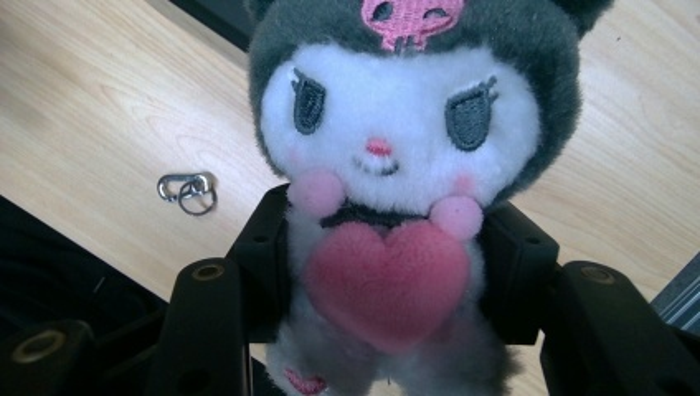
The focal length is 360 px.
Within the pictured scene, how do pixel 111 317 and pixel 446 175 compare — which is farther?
pixel 111 317

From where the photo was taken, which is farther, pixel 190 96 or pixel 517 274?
pixel 190 96

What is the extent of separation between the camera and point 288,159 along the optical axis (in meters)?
0.075

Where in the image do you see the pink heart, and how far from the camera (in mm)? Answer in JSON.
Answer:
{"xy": [383, 276], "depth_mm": 72}

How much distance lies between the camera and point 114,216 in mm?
318

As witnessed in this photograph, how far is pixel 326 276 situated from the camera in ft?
0.245

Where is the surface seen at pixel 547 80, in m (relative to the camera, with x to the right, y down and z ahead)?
(0.036, -0.022, 0.066)

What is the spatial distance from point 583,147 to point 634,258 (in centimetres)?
10.1

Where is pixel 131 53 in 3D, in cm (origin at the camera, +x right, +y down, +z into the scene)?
(-17.7, -11.7, 29.0)

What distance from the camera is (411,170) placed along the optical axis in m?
0.072

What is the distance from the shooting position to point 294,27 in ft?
0.220

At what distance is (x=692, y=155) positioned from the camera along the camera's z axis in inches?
10.58

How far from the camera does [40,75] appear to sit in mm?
300

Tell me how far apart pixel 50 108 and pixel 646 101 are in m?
0.478

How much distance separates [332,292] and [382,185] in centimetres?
2.4

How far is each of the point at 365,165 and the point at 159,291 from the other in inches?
12.78

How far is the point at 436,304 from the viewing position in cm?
7.2

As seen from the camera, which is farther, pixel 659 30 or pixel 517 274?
pixel 659 30
